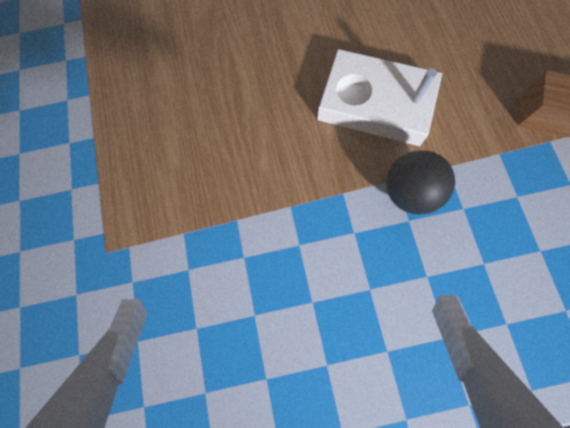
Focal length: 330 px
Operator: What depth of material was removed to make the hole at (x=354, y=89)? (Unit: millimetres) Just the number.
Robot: 11
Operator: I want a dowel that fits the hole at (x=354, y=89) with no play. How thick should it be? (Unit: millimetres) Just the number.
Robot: 25
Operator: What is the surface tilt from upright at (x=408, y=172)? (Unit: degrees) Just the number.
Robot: 53
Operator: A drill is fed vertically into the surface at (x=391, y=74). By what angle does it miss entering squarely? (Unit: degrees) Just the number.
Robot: 0
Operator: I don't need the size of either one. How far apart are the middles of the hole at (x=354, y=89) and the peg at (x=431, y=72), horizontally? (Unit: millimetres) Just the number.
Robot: 42
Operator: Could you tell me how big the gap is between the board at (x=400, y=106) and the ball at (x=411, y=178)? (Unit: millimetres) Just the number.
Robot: 17
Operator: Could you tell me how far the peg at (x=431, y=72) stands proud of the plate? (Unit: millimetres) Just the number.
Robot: 28
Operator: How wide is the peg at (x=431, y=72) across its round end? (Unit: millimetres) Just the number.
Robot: 6
